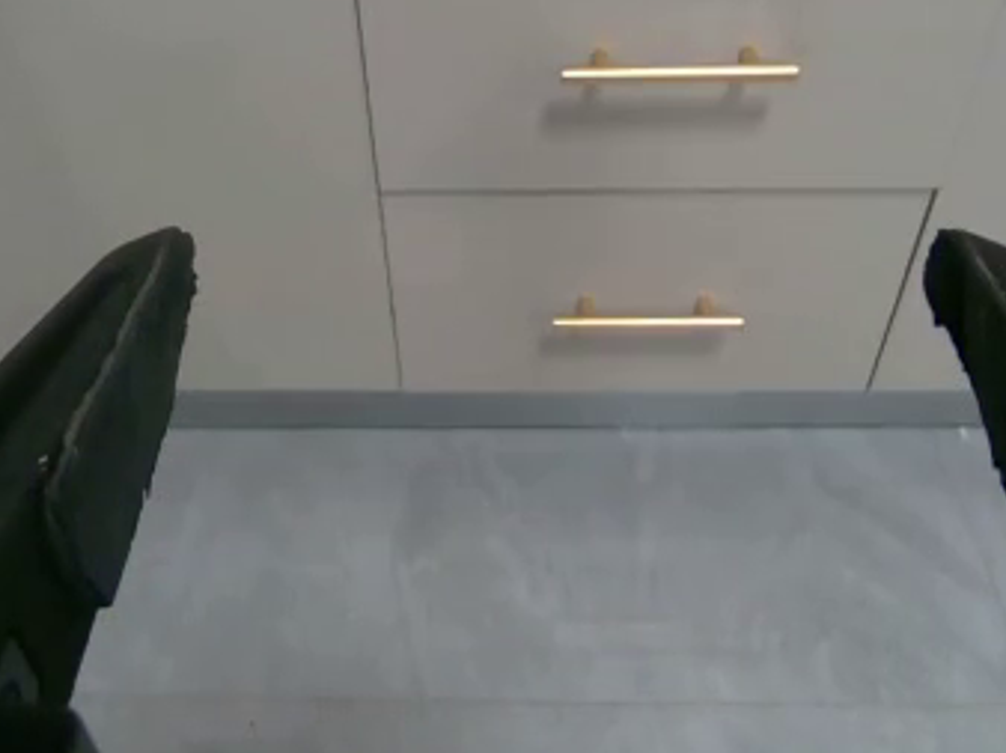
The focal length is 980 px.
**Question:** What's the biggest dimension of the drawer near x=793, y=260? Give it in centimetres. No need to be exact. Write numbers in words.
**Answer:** Forty-one centimetres.

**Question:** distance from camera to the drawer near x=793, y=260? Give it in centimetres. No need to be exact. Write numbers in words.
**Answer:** Seventy-eight centimetres.

